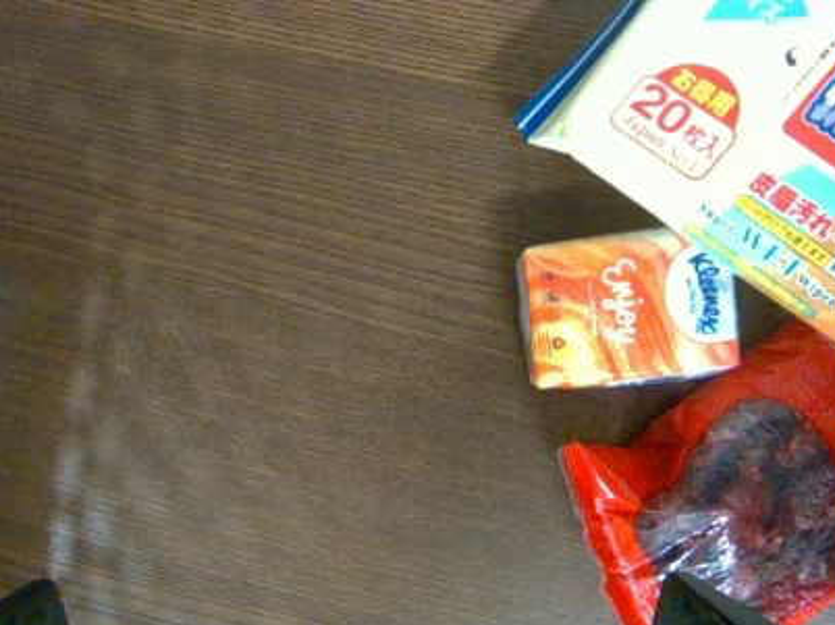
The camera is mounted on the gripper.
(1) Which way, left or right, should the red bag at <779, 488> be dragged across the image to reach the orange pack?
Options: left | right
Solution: left
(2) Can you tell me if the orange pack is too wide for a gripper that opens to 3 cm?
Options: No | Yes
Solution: Yes
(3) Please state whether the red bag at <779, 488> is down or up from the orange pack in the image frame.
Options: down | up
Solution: down
